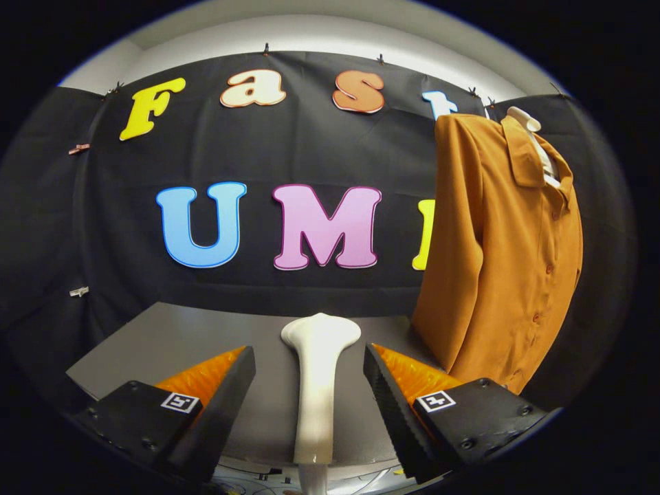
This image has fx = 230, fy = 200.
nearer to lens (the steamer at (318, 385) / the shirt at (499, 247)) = steamer
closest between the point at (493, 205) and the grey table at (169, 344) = point at (493, 205)
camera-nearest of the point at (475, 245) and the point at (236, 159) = point at (475, 245)
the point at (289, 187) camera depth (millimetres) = 675
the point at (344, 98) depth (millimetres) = 659
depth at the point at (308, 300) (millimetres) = 742
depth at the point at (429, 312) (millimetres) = 293
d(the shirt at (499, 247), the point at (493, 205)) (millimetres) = 57
